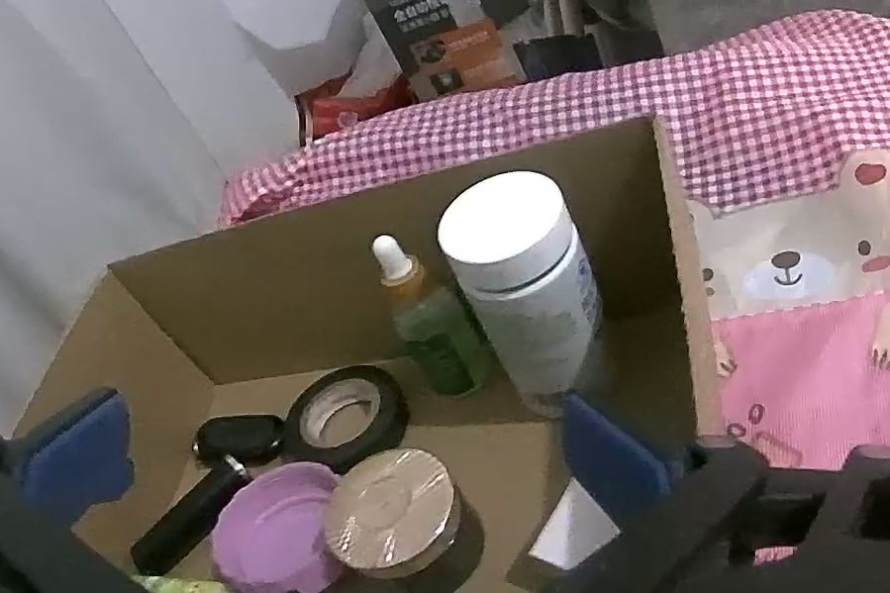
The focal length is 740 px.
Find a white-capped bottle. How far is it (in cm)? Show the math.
Position in the image: (523, 284)
Opposite edges: (475, 318), (589, 260)
Span in the image = sqrt((589 - 475)^2 + (318 - 260)^2) = 128 px
Real span: about 5.2 cm
Depth = focal length * real span / span in the image = 740 * 5.2 / 128 = 30.1 cm
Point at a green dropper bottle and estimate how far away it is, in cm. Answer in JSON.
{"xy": [429, 319], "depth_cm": 34.5}
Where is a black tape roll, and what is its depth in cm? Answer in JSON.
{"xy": [346, 408], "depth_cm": 39.3}
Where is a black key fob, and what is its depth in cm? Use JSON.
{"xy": [241, 438], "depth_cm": 40.1}
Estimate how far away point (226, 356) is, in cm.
44.8
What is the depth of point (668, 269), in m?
0.327
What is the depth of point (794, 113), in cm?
37.7
